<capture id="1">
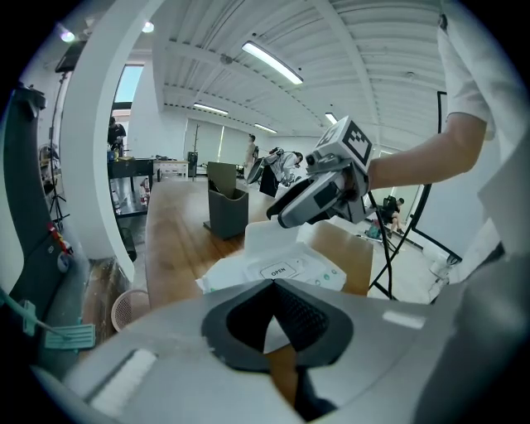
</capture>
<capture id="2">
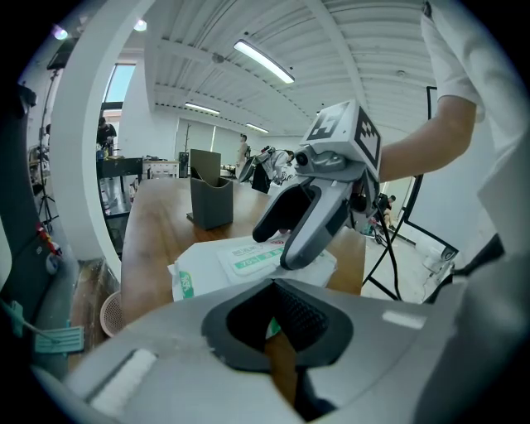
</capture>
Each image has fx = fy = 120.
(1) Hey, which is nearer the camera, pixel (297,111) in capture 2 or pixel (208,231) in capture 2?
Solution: Pixel (208,231) in capture 2 is closer to the camera.
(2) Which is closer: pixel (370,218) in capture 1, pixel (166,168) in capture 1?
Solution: Pixel (370,218) in capture 1 is nearer the lens.
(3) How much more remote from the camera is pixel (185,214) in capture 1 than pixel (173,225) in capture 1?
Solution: 0.07 m behind.
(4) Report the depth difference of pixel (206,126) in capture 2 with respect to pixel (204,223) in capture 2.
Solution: My estimate is 4.14 m.
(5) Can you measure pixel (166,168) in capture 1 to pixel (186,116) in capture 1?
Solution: Approximately 2.28 m.
